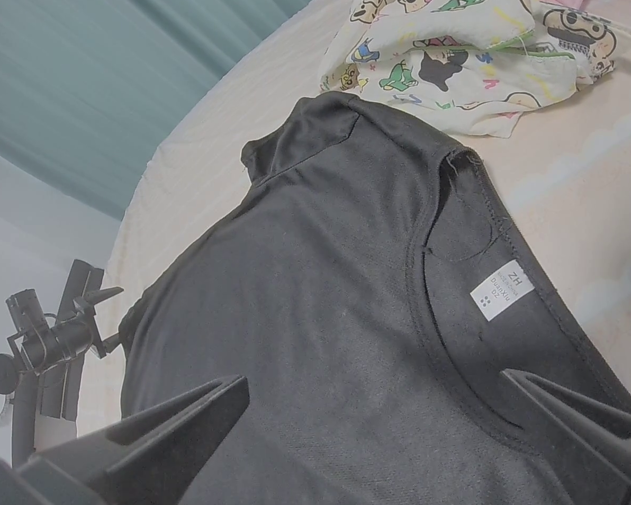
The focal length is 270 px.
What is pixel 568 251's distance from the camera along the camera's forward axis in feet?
0.355

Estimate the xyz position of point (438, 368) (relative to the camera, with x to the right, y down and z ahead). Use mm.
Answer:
(65, 64, 133)

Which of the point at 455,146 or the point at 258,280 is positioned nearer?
the point at 455,146

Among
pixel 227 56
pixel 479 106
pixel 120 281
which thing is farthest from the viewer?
pixel 227 56

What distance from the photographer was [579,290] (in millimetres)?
99

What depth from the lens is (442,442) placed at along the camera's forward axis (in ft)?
0.382

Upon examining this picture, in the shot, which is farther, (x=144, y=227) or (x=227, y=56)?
(x=227, y=56)

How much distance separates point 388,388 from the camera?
0.148m

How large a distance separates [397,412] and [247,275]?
0.638ft

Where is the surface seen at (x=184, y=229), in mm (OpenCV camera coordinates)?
(-236, -39, 480)

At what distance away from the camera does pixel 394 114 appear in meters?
0.199

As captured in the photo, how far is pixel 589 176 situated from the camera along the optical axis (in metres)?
0.108

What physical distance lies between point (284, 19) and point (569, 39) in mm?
1489

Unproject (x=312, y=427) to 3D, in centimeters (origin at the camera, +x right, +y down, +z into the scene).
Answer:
(-0.5, 11.9, 17.0)

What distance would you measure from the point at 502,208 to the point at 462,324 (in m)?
0.073

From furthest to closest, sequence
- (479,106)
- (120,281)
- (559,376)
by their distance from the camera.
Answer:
(120,281), (479,106), (559,376)

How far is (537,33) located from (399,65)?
13.9 cm

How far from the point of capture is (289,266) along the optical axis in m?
0.243

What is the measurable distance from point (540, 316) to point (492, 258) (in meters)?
0.043

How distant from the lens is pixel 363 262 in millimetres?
191

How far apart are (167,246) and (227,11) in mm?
1299

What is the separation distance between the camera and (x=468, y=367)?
0.123 meters

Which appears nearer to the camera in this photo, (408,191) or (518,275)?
(518,275)
